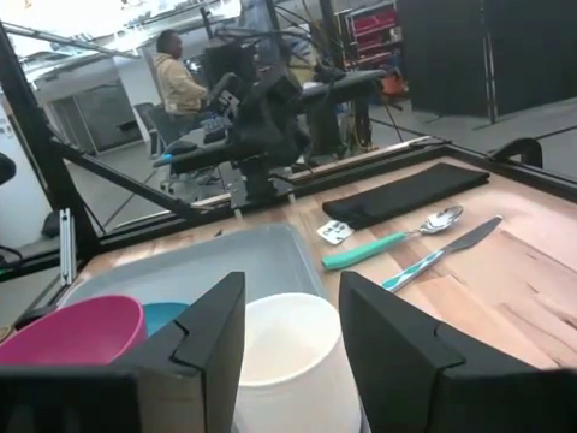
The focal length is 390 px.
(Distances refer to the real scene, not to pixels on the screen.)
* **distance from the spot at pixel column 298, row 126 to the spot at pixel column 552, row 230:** 0.35 m
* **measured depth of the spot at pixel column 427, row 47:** 4.35 m
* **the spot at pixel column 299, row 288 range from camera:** 0.47 m
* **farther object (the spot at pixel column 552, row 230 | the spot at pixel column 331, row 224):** the spot at pixel column 331, row 224
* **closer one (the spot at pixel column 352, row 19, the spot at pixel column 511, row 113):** the spot at pixel column 511, row 113
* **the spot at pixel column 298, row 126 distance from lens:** 0.60 m
